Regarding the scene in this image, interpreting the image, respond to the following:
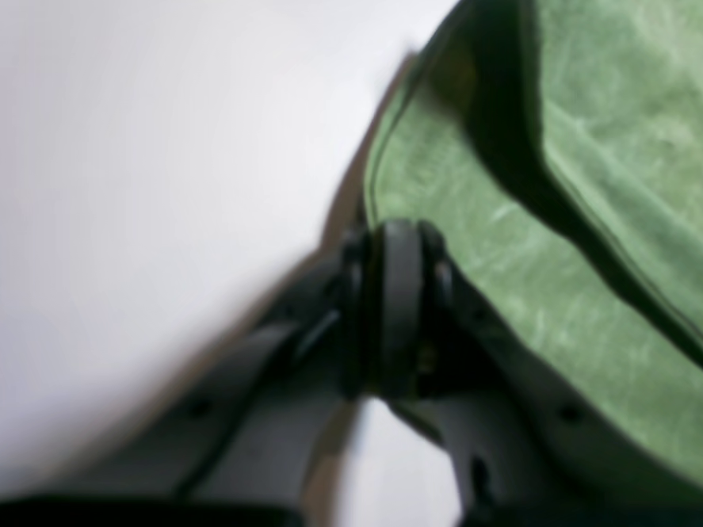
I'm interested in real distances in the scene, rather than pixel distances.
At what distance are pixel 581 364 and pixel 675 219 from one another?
0.059 m

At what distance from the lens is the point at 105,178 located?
4.29 inches

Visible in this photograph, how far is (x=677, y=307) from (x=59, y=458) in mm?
182

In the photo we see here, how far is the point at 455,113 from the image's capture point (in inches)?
4.81

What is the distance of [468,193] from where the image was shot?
123 mm

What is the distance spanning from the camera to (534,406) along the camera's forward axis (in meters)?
0.063

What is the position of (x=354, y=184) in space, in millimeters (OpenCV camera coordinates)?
(1, -22, 121)

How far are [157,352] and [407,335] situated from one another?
62 millimetres

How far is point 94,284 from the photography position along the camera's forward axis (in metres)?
0.108

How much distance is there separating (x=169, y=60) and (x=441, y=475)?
0.135 m

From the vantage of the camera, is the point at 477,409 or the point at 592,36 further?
the point at 592,36

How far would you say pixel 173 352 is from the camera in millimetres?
111

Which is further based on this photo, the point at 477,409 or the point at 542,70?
the point at 542,70

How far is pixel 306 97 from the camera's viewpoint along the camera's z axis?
0.392ft

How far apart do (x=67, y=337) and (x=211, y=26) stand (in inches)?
3.35

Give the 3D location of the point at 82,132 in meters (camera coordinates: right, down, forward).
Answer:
(-0.064, -0.031, 0.108)

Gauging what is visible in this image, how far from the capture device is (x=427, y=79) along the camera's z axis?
0.400 feet

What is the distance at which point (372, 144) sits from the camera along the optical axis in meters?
0.121

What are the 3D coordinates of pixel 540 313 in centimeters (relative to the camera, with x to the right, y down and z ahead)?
(5.7, 1.5, 12.6)

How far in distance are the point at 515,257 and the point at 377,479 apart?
3.00 inches

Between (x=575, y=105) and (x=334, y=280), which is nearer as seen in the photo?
(x=334, y=280)
